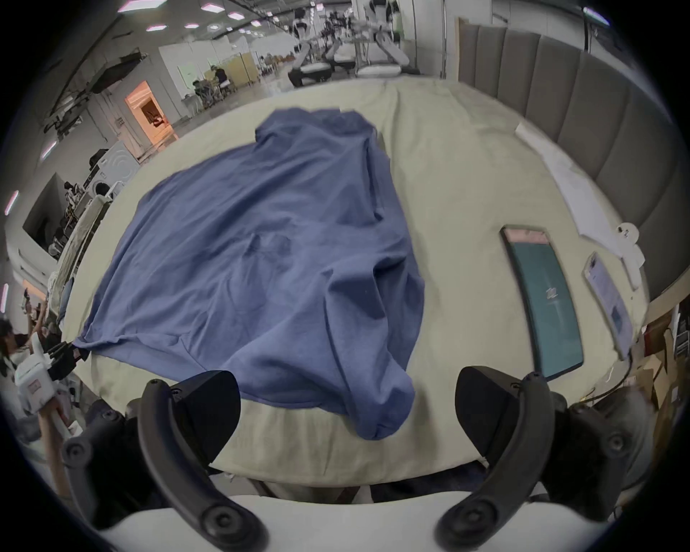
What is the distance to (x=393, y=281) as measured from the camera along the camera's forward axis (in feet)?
0.55

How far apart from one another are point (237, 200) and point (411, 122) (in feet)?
1.13

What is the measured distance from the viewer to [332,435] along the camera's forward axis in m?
0.12

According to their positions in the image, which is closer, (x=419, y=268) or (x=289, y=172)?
(x=419, y=268)

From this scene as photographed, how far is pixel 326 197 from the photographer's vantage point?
225mm

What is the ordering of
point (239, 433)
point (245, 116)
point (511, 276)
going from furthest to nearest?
point (245, 116), point (511, 276), point (239, 433)

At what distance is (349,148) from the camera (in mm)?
258

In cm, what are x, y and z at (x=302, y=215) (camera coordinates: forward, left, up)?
(22.0, 4.8, 6.9)

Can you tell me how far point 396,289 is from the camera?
16.3cm

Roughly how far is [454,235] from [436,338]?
105mm

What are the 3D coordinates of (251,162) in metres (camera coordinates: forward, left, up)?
(0.306, 0.167, 0.204)

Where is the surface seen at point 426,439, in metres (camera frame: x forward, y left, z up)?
(0.113, -0.062, -0.123)

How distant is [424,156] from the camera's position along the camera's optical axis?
0.817 ft

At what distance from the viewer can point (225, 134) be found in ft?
1.47

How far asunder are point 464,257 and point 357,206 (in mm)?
120

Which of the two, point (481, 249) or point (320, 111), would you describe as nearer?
point (481, 249)

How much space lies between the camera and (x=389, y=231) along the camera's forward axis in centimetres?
18.9

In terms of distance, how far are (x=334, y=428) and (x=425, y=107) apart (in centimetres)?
59.3

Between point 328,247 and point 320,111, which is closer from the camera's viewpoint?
point 328,247

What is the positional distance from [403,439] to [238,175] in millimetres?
410

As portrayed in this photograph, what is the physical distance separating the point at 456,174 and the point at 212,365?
14.15 inches

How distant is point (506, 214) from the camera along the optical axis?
186 mm

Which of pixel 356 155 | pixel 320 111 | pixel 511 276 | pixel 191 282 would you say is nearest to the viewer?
pixel 511 276
